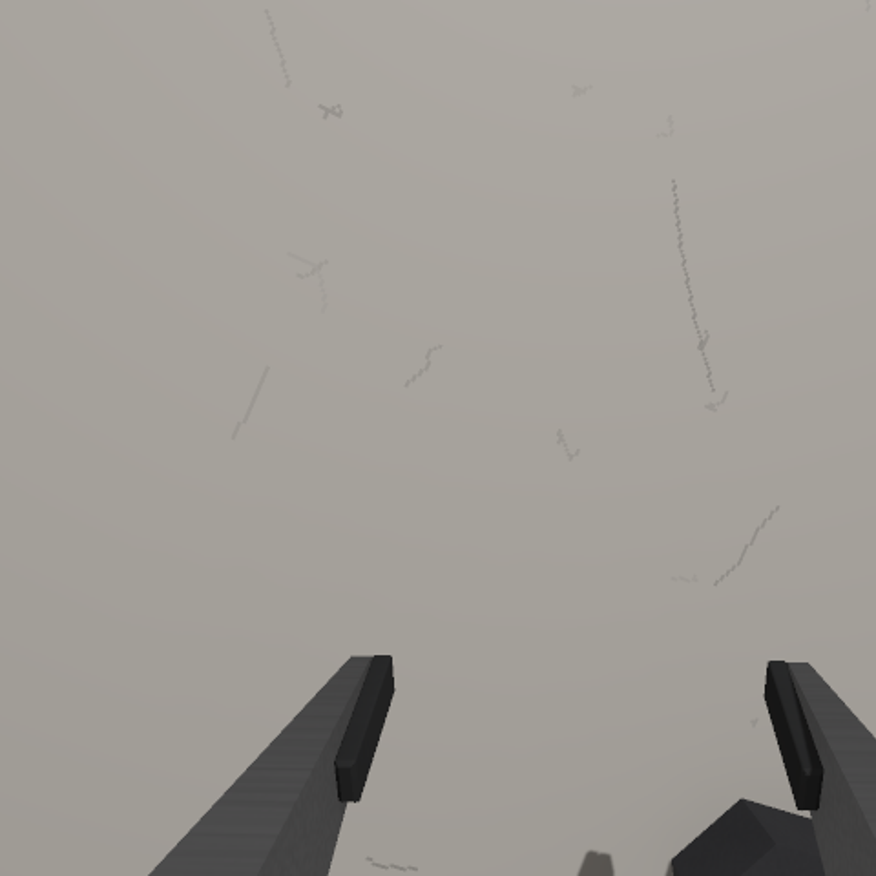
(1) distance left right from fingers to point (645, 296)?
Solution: Estimate: 0.9 cm right.
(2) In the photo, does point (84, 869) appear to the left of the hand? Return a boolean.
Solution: True
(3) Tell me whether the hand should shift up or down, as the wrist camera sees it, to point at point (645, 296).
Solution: It has to go up to point at point (645, 296).
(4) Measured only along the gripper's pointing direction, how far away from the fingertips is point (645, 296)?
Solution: 4.4 cm in the pointing direction.
